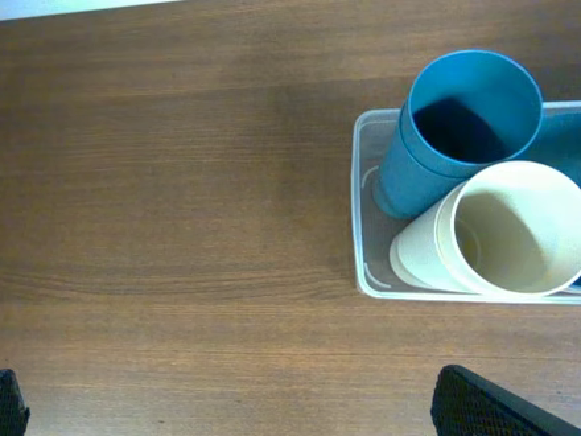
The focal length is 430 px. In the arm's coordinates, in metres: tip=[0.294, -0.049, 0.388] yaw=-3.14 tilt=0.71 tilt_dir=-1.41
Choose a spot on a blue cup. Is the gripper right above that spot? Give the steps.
Blue cup: at (472, 114)
Going straight down, the gripper lands at: (279, 353)
Gap right in the image ≈ 0.174 m
Gap up in the image ≈ 0.206 m
Image right, in the arm's axes = (cos(yaw), sin(yaw)) = (cos(-3.14), sin(-3.14)) = (-1.000, -0.002)
Image up, in the arm's axes = (-sin(yaw), cos(yaw)) = (0.002, -1.000)
Move = gap right × image right + gap up × image up = 0.174 × (-1.000, -0.002) + 0.206 × (0.002, -1.000) = (-0.174, -0.206) m
Goal = tip + move = (0.294, -0.049) + (-0.174, -0.206) = (0.120, -0.255) m
Length of the move = √((-0.174)² + (-0.206)²) = 0.270 m
Lined up (within 0.02 m)? 0.270 ≥ 0.02, so no
